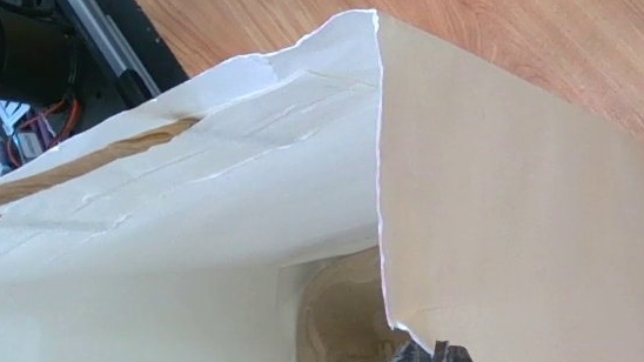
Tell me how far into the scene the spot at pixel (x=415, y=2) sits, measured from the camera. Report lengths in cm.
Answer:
Approx. 44.7 cm.
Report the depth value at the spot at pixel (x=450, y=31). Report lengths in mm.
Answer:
Approx. 432 mm.
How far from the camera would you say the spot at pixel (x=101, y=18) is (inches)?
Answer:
Approx. 23.7 in.
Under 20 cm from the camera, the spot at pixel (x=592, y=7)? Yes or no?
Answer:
No.
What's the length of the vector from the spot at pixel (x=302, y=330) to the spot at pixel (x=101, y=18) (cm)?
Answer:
Approx. 30.2 cm.
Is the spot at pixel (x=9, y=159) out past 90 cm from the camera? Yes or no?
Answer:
No.
